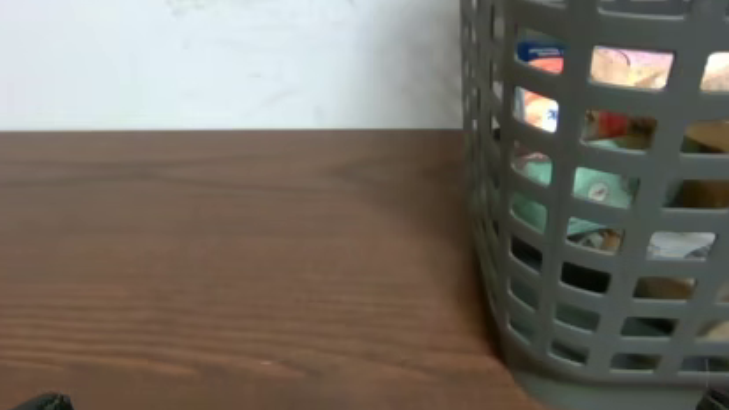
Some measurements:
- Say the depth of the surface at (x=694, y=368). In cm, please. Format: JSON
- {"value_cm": 27.3}
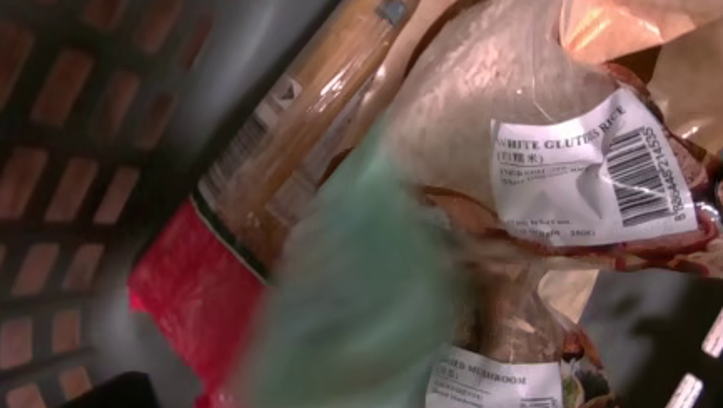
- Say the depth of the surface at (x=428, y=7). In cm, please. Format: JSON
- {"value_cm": 19.5}
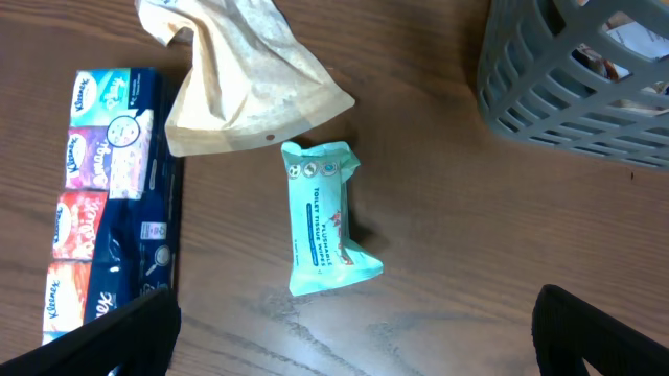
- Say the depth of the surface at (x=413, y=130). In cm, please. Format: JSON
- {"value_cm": 31.1}
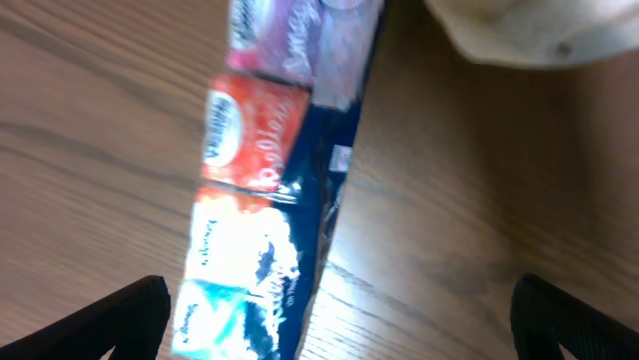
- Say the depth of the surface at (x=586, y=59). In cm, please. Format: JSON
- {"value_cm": 16.5}
